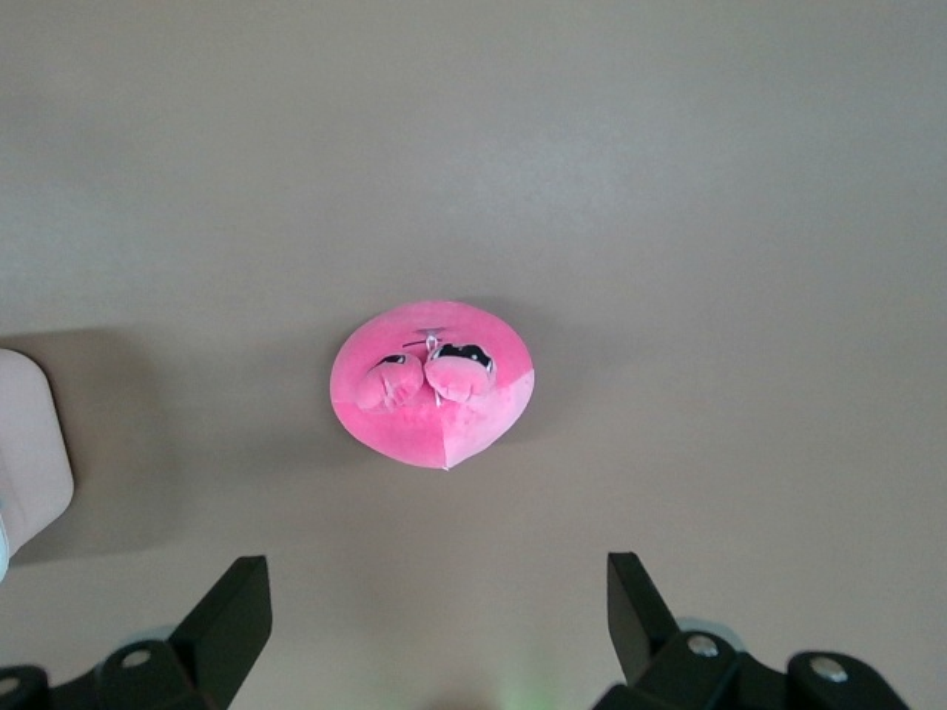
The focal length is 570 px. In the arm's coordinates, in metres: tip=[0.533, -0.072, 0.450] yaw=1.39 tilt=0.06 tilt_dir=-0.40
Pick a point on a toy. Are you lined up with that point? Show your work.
Toy: at (432, 377)
Spot straight below the gripper: (464, 371)
Gap right in the picture ≈ -0.025 m
Gap up in the picture ≈ -0.004 m
Picture right, in the arm's axes = (cos(yaw), sin(yaw)) = (cos(1.39), sin(1.39)) = (0.180, 0.984)
Picture up, in the arm's axes = (-sin(yaw), cos(yaw)) = (-0.984, 0.180)
Move = gap right · picture right + gap up · picture up = -0.025 · (0.180, 0.984) + (-0.004) · (-0.984, 0.180) = (-0.001, -0.025) m
Target = tip + move = (0.533, -0.072) + (-0.001, -0.025) = (0.532, -0.097) m
Distance to move = √((-0.001)² + (-0.025)²) = 0.025 m
Lined up (within 0.02 m)? 0.025 ≥ 0.02, so no
